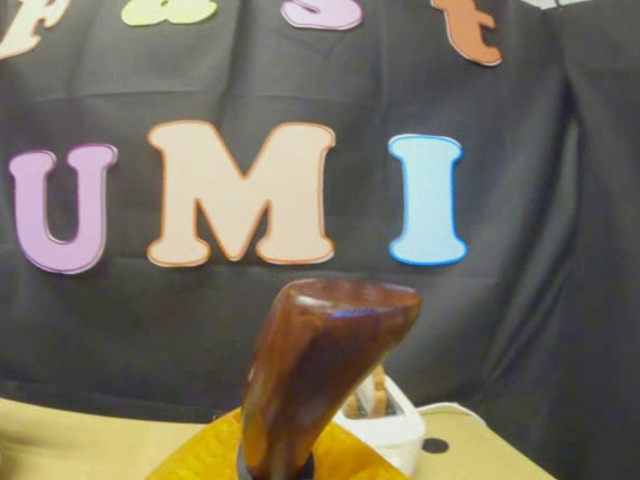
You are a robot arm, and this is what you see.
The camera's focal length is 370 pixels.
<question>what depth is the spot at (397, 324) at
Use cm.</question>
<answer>7.4 centimeters.</answer>
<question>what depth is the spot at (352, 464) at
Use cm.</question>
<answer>9.7 centimeters.</answer>
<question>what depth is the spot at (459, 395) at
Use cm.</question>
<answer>62.2 centimeters.</answer>
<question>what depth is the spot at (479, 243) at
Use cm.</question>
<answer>59.3 centimeters.</answer>
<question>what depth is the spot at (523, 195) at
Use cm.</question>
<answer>61.1 centimeters.</answer>
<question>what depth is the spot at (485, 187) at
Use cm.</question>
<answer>59.2 centimeters.</answer>
